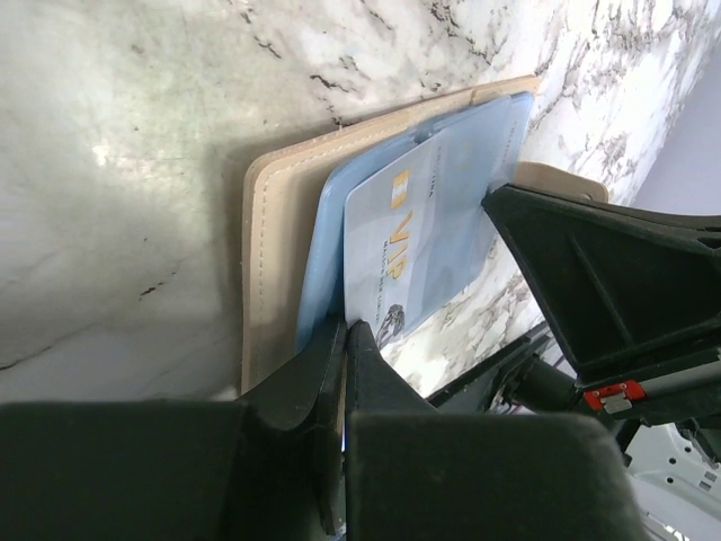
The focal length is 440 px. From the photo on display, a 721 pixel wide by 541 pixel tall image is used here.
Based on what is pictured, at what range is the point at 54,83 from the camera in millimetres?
64

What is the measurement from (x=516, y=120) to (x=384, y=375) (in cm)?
13.8

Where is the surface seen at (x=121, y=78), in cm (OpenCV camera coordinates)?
(-3.9, -3.2, 7.1)

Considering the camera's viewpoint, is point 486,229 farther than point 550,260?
Yes

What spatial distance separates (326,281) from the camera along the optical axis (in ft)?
0.404

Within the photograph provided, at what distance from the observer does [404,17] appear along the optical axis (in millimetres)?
114

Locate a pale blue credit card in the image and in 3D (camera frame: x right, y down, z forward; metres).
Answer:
[423,237], at (0.022, -0.014, 0.162)

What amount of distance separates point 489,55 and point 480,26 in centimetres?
1.5

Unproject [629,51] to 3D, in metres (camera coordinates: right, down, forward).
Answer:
(0.174, -0.147, 0.286)

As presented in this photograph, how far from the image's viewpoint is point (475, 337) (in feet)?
1.077

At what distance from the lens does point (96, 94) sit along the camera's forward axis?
6.9 centimetres

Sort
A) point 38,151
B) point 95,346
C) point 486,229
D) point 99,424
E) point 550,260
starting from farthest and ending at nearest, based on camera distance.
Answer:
point 486,229 → point 550,260 → point 95,346 → point 38,151 → point 99,424

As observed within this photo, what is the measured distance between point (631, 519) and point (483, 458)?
1.1 centimetres

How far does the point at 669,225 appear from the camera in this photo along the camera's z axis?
16.1 cm

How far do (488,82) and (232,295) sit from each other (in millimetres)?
122

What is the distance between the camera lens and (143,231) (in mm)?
86

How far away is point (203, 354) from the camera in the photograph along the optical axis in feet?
0.378

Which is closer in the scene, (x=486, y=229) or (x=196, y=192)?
(x=196, y=192)
